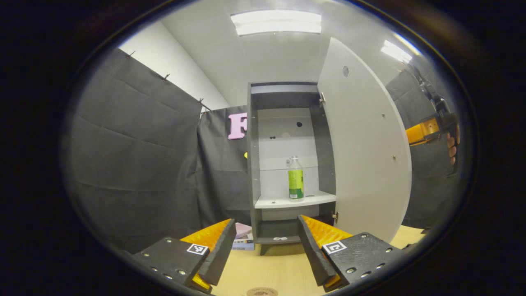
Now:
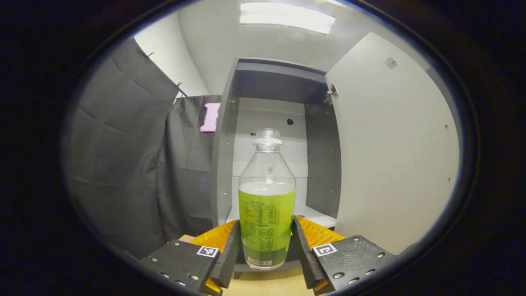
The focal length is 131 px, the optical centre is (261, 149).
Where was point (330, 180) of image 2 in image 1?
[330, 166]
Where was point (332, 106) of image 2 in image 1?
[324, 110]
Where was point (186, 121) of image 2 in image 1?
[215, 131]
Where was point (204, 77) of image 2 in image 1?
[220, 89]
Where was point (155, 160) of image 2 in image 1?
[194, 166]
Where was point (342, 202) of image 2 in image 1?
[338, 180]
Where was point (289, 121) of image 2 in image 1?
[298, 124]
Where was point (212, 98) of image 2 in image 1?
[233, 109]
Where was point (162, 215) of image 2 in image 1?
[201, 212]
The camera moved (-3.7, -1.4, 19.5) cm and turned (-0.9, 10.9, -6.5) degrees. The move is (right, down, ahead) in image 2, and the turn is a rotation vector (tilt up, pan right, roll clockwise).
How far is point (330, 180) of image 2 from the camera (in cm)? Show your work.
Match in image 1: (330, 166)
Lens distortion: too large to triangulate
Depth by eye ~ 39.2 cm
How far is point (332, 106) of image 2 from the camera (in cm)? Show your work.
Match in image 1: (324, 110)
Lens distortion: too large to triangulate
Depth by eye ~ 38.9 cm
